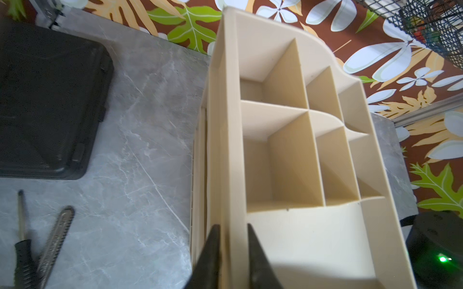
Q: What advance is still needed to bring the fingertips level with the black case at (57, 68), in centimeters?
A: 22.3 centimeters
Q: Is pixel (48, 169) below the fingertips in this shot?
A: No
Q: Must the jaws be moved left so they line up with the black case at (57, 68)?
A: Yes
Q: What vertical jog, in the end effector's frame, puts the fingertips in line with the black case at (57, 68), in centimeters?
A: Up 7.0 centimeters
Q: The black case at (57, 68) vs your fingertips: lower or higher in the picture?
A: Higher
